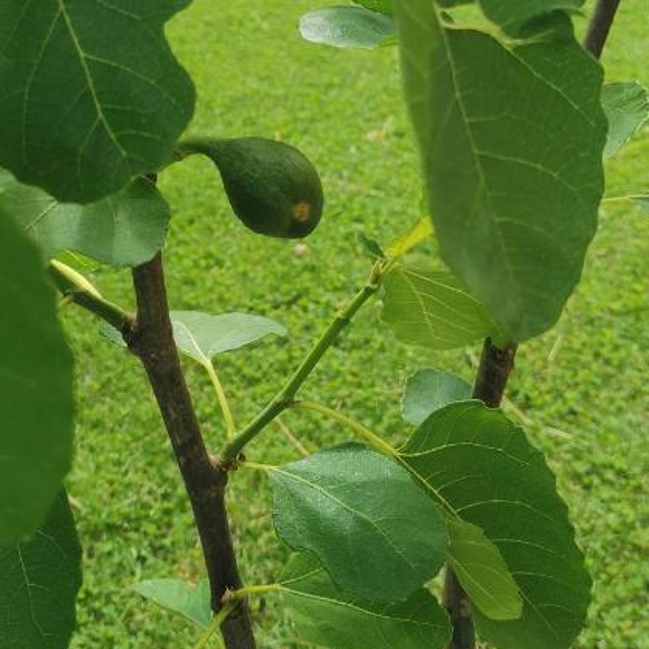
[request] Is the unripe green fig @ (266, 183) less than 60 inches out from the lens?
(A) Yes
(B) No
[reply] A
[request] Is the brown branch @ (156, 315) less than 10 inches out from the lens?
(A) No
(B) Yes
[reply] A
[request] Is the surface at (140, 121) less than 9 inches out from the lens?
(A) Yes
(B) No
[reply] B
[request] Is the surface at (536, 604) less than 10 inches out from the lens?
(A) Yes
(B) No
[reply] B
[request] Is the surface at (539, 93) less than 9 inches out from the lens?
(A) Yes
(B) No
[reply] B
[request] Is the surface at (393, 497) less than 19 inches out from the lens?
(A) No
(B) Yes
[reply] A
